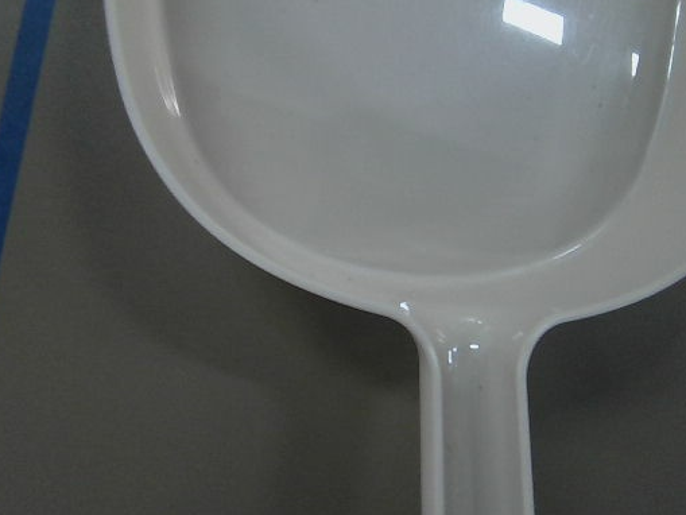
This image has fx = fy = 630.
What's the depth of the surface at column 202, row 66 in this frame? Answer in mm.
approximately 226 mm
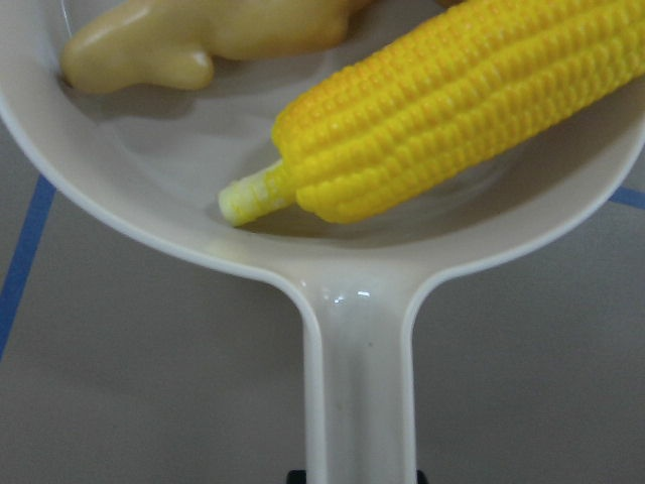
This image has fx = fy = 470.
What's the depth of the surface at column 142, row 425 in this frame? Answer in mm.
approximately 235 mm
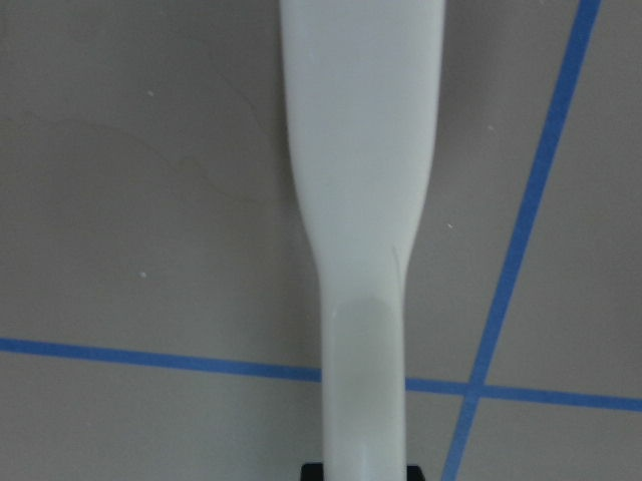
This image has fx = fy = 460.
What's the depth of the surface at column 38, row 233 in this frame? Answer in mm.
approximately 261 mm
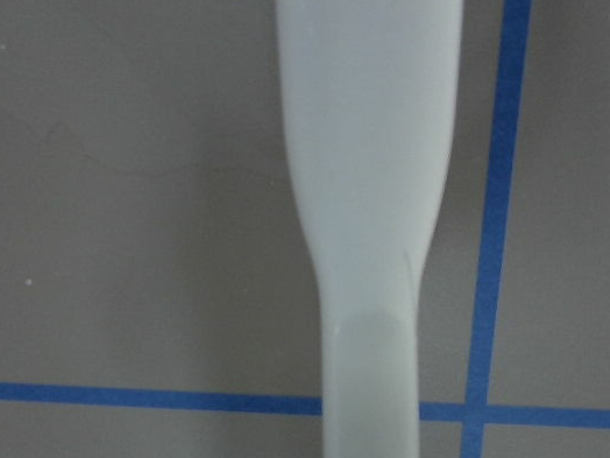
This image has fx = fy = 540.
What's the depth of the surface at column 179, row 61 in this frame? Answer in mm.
approximately 221 mm
